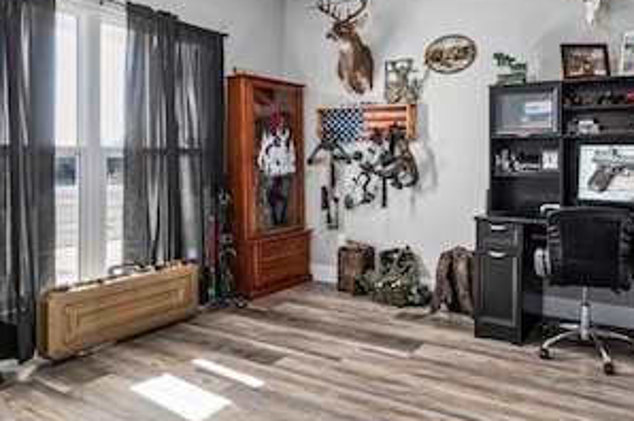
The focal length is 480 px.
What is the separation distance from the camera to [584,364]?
2.68 m

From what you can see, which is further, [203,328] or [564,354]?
[203,328]

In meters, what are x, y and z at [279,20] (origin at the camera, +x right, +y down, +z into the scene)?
(-0.32, -1.92, 4.69)

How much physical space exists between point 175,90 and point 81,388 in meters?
2.04

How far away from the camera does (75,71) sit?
342 cm

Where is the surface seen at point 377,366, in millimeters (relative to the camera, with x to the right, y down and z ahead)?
(387, 857, 2839)

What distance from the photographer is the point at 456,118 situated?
147 inches

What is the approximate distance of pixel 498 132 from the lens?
3.28m

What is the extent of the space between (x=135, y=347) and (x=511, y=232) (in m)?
2.51

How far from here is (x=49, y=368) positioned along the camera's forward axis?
3.12m

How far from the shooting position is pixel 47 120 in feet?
10.3

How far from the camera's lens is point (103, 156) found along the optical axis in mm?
3605

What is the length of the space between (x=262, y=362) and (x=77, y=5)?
8.38 ft

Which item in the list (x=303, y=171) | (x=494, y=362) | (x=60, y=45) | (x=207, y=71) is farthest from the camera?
(x=303, y=171)

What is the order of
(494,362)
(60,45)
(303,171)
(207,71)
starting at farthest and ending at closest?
(303,171) > (207,71) > (60,45) > (494,362)

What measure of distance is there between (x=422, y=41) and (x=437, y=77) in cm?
35

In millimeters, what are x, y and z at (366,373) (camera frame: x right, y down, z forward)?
(318, 865, 2768)

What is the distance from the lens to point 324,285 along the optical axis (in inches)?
182

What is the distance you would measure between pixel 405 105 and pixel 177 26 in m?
1.89

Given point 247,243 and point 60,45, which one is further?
point 247,243

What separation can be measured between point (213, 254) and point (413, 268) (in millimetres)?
1646

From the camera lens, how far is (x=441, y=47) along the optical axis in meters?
3.73

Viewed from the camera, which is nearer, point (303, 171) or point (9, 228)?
point (9, 228)
